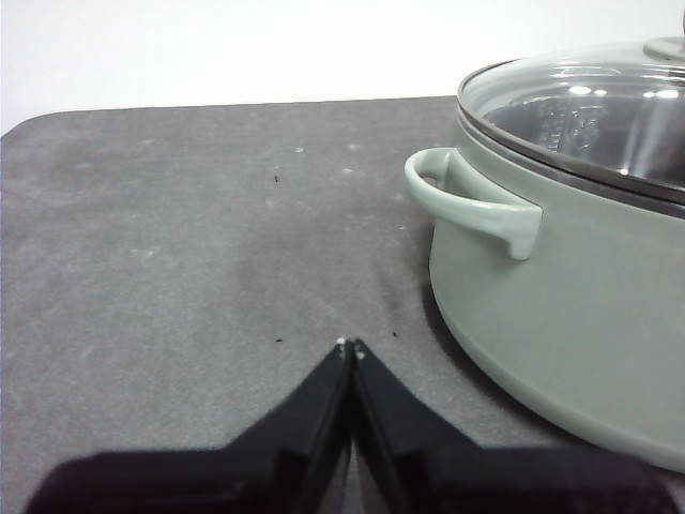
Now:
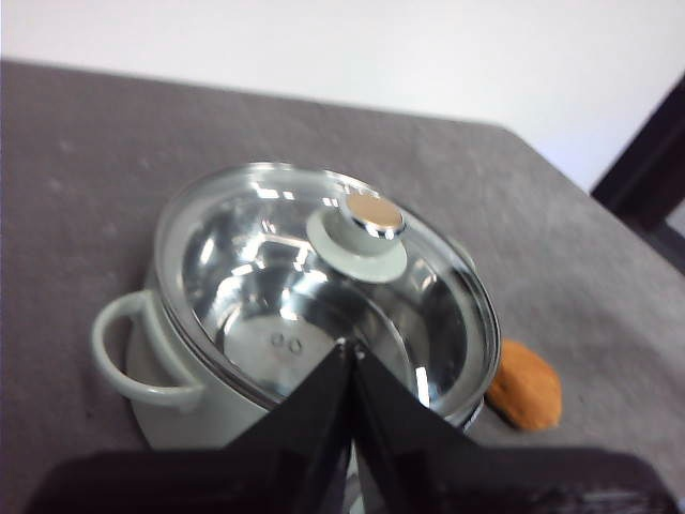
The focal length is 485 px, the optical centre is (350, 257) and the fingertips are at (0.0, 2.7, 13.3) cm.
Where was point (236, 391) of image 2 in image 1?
[599, 195]
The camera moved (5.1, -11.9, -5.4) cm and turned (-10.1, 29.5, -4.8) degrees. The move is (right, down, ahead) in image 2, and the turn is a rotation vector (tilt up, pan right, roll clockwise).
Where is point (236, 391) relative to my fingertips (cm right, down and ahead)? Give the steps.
Match in image 1: (599, 195)
Lens distortion: small
With the camera's turn undone = (599, 195) rotated by (10.1, -29.5, 4.8) degrees = (341, 126)
Parallax in y = 126 - 391 = -265 px
Pixels from centre = 126 - 257 = -131 px
Depth = (focal length · move down - pixels from centre · move ahead) / parallax = (485 · (-11.9) - (-131) · (-5.4)) / (-265) = (-5771.5 - 707.4) / (-265) = -6478.9 / (-265) = 24.4 cm
Right of the camera = (x - centre x) · depth / focal length = (236 - 350) · 24.4 / 485 = -5.7 cm
Down from the camera = (y - centre y) · depth / focal length = (391 - 257) · 24.4 / 485 = 6.7 cm
Offset = (right, down, depth) - fingertips = (-5.7, 6.7, 24.4) - (0.0, 2.7, 13.3) = (-5.7, 4.0, 11.1) cm
Is that point where the fingertips would close? no
